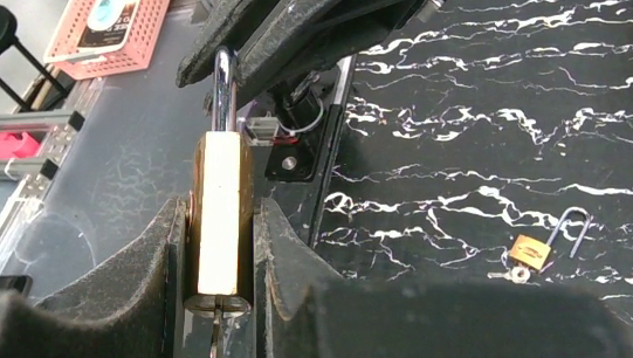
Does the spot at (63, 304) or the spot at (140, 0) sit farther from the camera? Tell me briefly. Farther: the spot at (140, 0)
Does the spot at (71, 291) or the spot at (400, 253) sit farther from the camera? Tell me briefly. Farther: the spot at (400, 253)
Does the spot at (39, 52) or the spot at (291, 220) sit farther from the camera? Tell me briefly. Farther: the spot at (39, 52)
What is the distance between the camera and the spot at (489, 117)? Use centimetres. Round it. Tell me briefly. I'd estimate 63 cm.
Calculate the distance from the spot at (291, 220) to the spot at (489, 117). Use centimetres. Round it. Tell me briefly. Best guess: 27 cm.
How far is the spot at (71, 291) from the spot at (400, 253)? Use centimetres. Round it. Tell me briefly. I'd say 51 cm.
